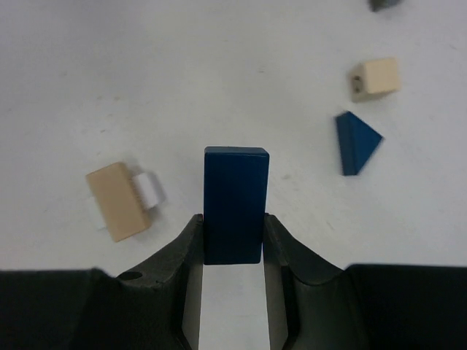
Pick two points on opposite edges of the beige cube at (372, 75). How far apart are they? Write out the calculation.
Real span: about 3.2 cm
Opposite edges: (370, 60), (377, 97)
Span in the image = sqrt((377 - 370)^2 + (97 - 60)^2) = 38 px
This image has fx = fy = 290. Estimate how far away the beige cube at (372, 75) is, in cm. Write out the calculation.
Distance from the camera = focal length * real span / span in the image = 290 * 3.2 / 38 = 24.4 cm
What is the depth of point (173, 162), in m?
0.254
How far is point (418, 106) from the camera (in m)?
0.267
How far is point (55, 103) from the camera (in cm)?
24.6
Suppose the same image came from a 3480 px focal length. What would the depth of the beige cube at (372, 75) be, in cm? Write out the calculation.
Distance from the camera = focal length * real span / span in the image = 3480 * 3.2 / 38 = 293.1 cm
